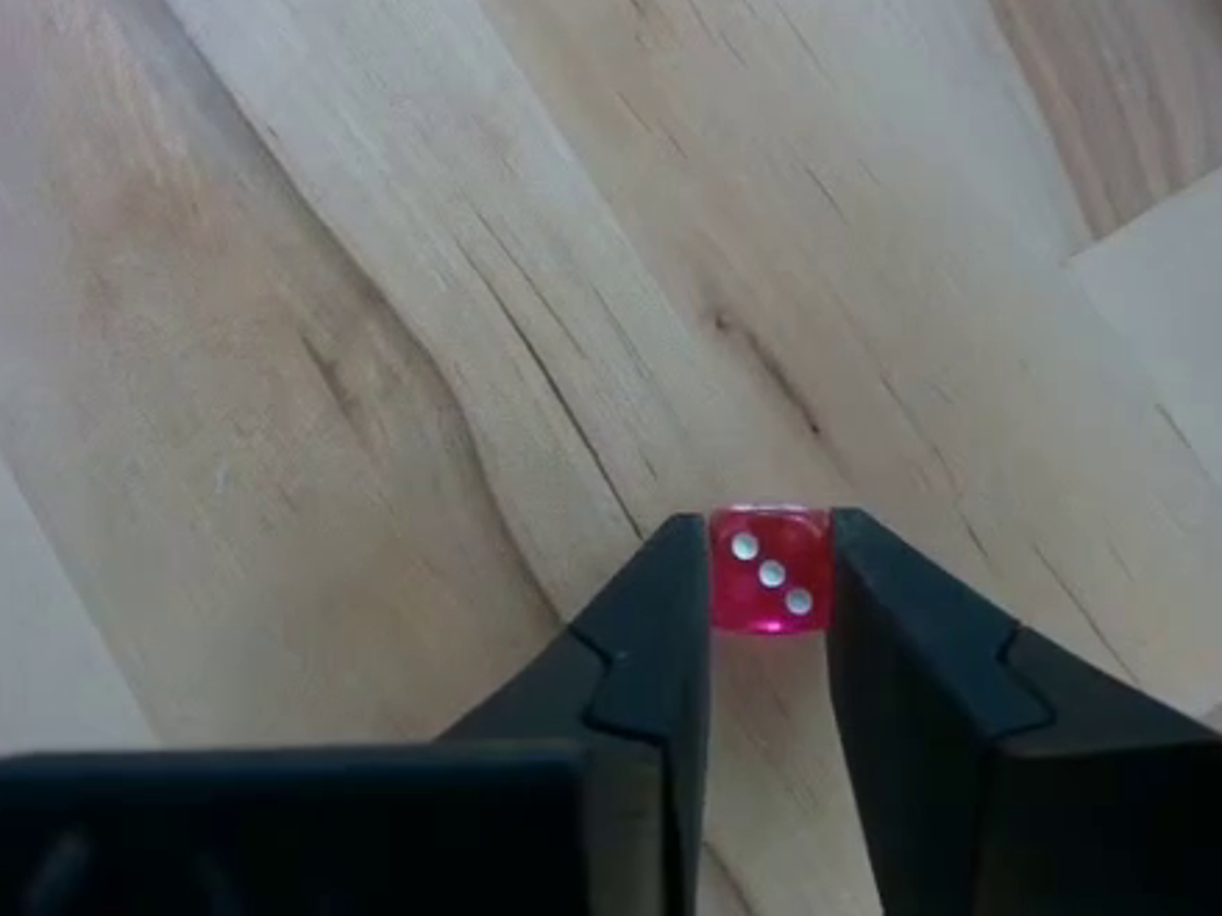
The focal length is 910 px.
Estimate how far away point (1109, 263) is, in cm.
11.2
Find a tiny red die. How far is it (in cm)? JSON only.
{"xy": [766, 538], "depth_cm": 10.6}
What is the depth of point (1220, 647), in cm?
10.8
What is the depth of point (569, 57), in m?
0.12
